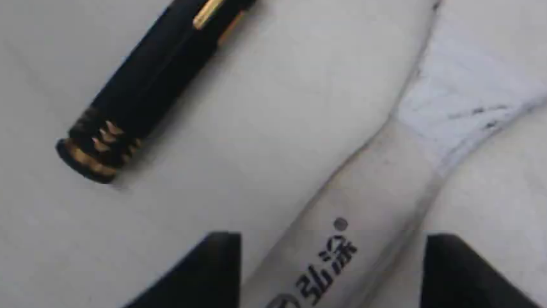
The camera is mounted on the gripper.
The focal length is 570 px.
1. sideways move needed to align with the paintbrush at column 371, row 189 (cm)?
1.1 cm to the right
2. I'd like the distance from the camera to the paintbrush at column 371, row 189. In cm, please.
15.1 cm
